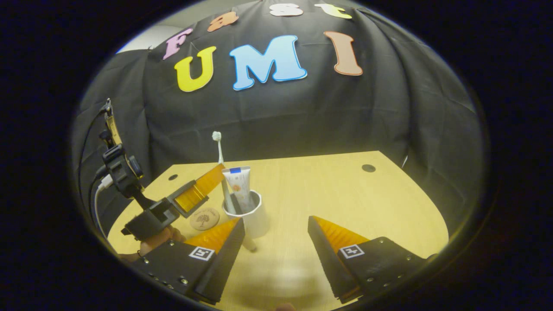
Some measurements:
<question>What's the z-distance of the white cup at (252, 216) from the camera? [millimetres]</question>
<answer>204 mm.</answer>
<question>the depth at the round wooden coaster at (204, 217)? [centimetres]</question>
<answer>29.4 cm.</answer>
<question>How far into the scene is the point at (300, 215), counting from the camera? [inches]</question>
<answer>11.3 in.</answer>
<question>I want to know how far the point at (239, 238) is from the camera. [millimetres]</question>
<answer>115 mm.</answer>
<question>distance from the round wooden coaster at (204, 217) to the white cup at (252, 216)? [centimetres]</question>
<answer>18.6 cm.</answer>
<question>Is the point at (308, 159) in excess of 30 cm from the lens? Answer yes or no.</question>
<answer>Yes.</answer>
